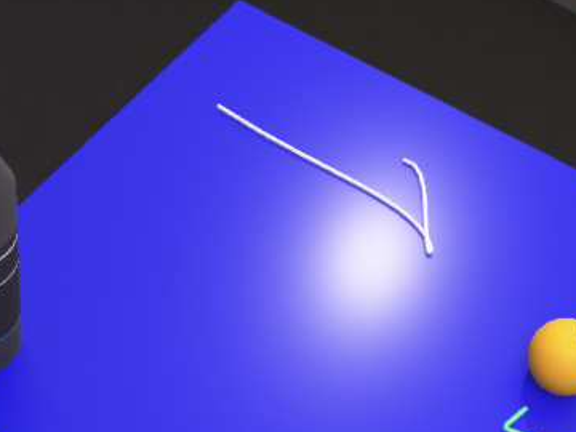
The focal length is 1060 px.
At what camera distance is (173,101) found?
44.68 inches

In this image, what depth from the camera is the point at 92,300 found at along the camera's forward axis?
3.130 feet

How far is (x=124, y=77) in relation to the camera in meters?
2.44

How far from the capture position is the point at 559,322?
94.4 cm

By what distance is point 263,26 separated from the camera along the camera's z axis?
1241 millimetres

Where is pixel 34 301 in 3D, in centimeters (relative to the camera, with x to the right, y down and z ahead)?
(-21.3, 7.4, 94.4)

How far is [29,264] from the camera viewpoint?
0.97 metres

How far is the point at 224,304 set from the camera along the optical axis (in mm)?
973

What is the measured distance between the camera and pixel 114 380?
904 mm

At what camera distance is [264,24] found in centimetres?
124.4
